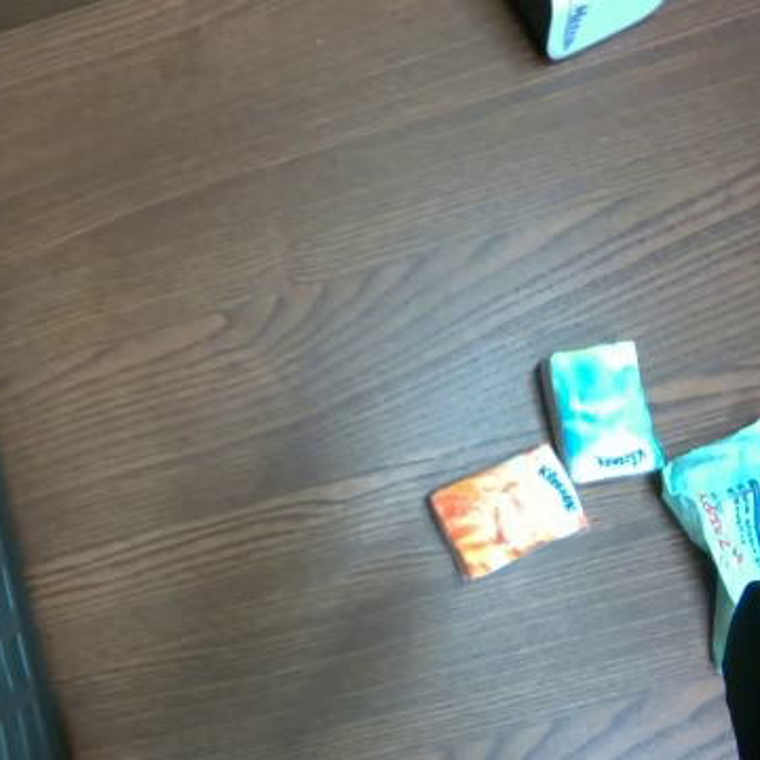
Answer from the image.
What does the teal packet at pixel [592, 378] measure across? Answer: 51 mm
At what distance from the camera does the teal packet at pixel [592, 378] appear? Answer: 384 mm
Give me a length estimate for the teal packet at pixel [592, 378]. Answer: 73 mm
